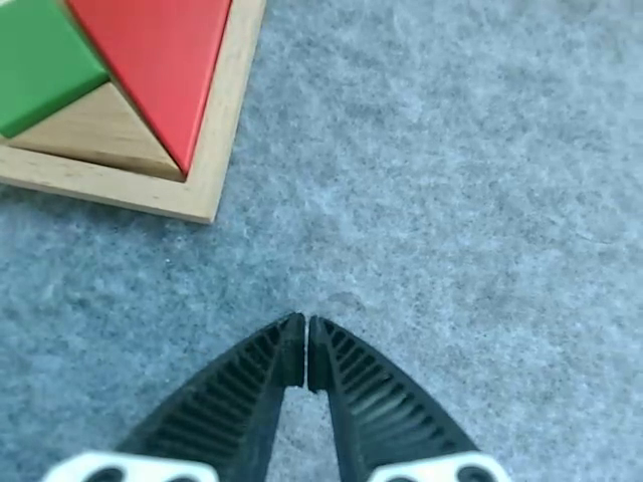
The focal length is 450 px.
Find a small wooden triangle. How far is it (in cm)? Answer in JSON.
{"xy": [98, 130], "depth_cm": 13.4}
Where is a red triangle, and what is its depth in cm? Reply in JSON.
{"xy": [157, 44], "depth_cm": 14.0}
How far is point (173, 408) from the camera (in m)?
0.088
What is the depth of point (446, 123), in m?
0.162
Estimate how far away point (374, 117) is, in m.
0.158
